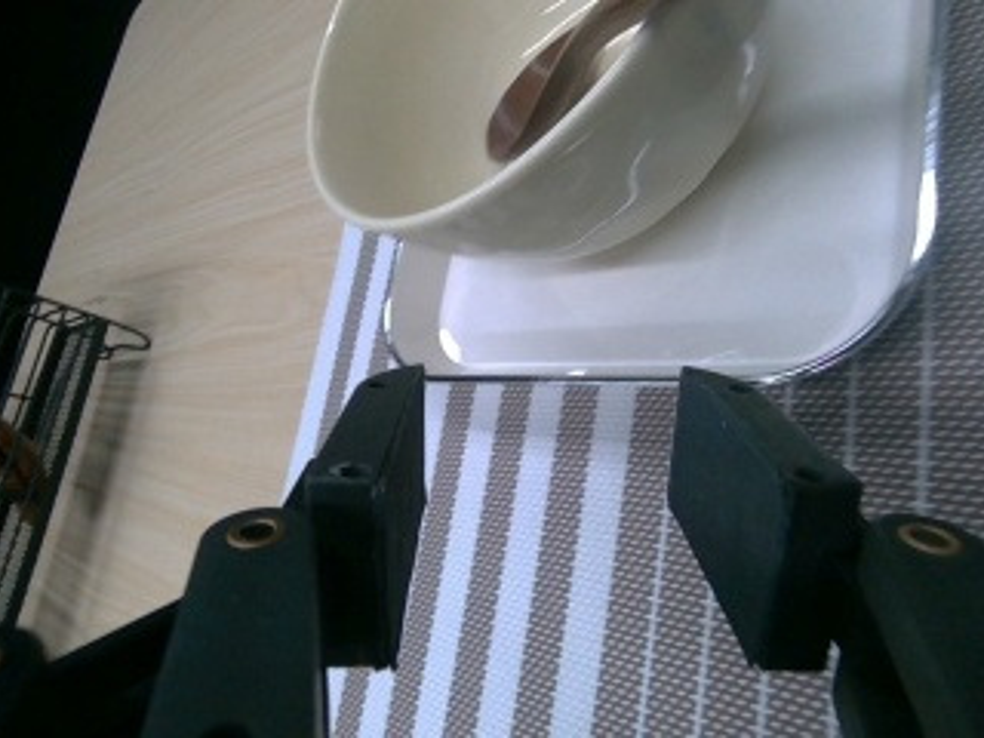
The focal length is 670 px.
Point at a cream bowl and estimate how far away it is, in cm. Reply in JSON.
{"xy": [425, 56], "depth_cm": 19.7}
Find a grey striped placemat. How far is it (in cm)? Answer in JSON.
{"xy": [570, 641], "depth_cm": 16.4}
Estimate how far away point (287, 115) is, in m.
0.362
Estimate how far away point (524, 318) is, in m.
0.201
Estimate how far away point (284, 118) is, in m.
0.363
